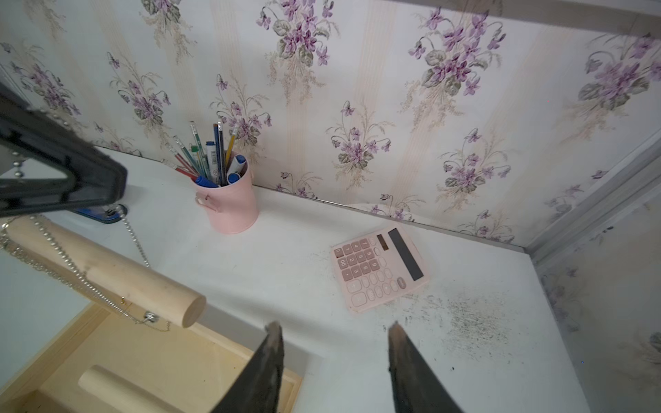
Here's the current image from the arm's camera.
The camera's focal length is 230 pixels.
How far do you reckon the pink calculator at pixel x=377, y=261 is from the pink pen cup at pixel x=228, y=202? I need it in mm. It's about 273 mm.
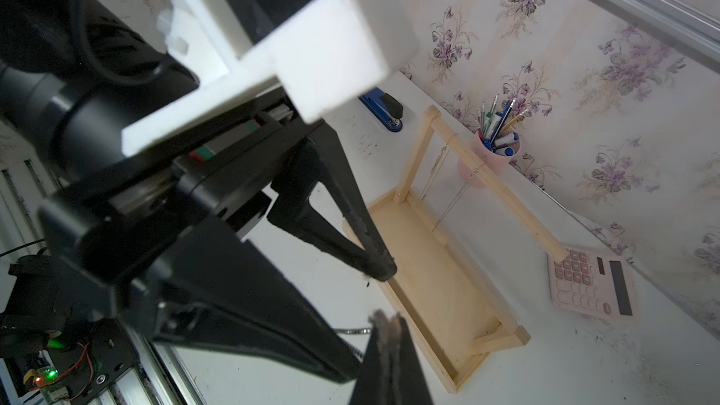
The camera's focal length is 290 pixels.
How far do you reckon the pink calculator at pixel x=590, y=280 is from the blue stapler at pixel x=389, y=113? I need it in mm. It's about 515 mm.
